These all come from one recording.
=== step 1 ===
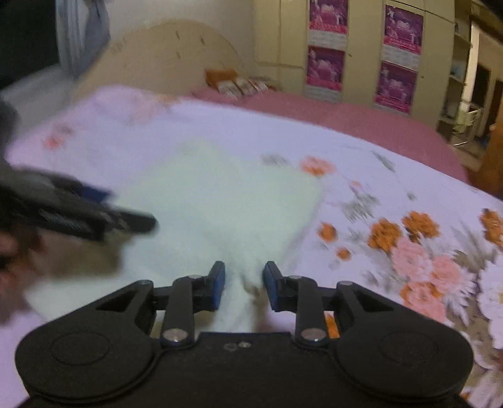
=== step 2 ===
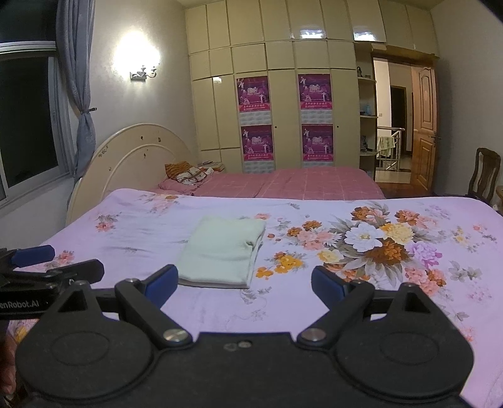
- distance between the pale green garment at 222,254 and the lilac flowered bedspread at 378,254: 0.394 metres
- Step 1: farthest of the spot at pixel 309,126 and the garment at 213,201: The spot at pixel 309,126
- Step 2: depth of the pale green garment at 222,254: 0.558 metres
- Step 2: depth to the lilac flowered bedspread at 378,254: 0.520 metres
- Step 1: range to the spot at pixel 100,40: 0.770 metres
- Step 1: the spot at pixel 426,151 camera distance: 1.036 metres
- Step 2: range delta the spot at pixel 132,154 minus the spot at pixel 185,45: -0.642 metres
